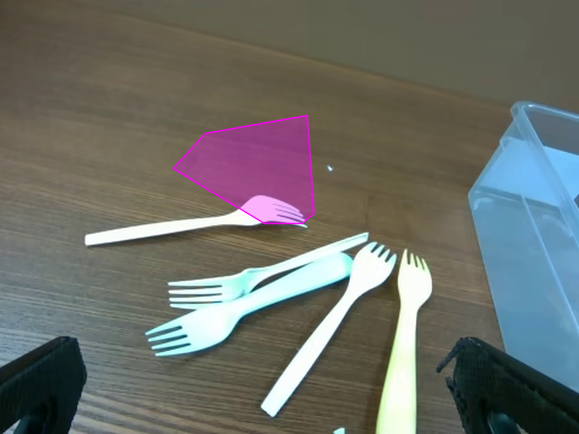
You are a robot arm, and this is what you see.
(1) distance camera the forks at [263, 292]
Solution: Around 26.0 cm.
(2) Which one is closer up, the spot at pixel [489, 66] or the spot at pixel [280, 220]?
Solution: The spot at pixel [280, 220].
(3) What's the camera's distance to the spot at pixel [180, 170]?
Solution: Around 34.1 cm.
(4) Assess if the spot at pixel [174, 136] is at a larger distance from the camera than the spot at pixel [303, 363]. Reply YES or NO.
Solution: YES.
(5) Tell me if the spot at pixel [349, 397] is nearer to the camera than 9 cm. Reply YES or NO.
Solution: NO.
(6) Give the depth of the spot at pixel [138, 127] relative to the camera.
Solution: Around 37.1 cm.
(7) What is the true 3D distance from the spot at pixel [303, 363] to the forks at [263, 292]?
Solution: Around 5.2 cm.
